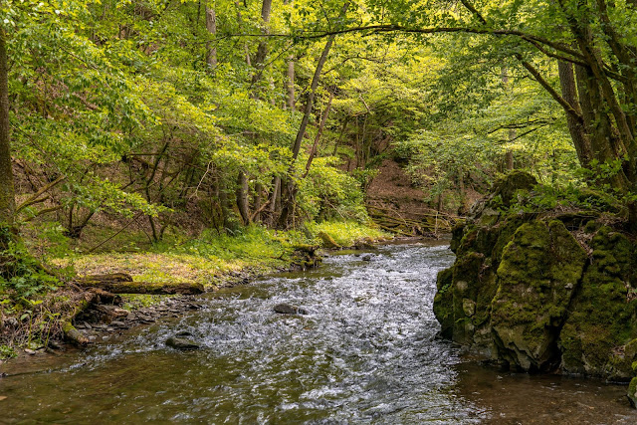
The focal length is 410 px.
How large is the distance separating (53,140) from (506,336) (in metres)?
7.56

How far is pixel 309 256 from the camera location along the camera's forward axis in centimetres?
1402

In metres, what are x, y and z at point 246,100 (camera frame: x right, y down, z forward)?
(-2.27, -3.53, 12.73)

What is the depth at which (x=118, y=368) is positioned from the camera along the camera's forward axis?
16.9ft

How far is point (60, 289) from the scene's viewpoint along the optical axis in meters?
6.45

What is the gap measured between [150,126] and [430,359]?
23.6 feet

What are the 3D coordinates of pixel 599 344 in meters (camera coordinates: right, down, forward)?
(3.09, 1.46, 4.46)

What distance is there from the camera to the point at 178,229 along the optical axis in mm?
14859

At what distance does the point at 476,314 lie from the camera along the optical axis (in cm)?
578

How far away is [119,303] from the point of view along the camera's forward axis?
7.73 meters

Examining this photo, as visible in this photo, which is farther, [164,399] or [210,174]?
[210,174]

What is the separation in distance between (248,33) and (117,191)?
4313 millimetres

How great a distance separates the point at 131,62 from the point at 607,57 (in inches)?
334

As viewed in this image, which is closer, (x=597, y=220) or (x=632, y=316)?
(x=632, y=316)

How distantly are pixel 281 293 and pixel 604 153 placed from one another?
6.91m

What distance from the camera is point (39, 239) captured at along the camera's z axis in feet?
21.7

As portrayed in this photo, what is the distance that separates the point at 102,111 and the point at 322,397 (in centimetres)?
559

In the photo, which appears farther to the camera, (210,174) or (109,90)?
(210,174)

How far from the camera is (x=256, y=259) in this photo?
13.2 metres

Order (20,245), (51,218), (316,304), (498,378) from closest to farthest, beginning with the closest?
1. (498,378)
2. (20,245)
3. (316,304)
4. (51,218)

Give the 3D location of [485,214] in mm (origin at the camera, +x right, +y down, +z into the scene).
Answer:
(2813, 34, 6840)

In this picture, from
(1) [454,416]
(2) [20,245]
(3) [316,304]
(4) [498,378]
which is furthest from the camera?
(3) [316,304]

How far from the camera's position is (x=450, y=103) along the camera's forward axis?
8359 millimetres
